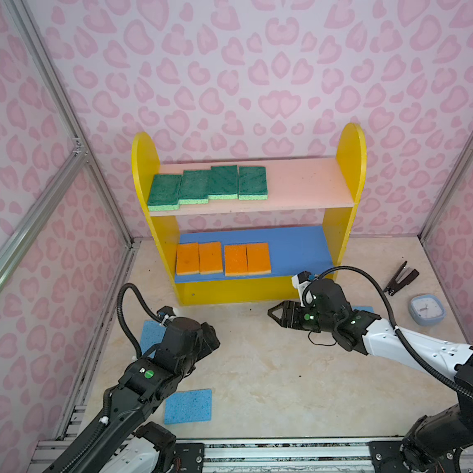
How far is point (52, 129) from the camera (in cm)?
83.7
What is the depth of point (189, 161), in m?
1.013
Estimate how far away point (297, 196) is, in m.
0.757
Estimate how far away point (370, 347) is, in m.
0.602
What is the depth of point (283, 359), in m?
0.914
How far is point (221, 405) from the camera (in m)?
0.840
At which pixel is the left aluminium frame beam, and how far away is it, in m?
(61, 180), 0.826 m
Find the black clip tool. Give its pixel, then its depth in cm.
(394, 285), 105.0 cm
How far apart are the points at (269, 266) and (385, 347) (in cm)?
44.0
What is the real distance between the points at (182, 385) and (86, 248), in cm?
53.7
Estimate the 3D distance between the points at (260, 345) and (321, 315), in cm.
30.7
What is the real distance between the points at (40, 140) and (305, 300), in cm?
78.4
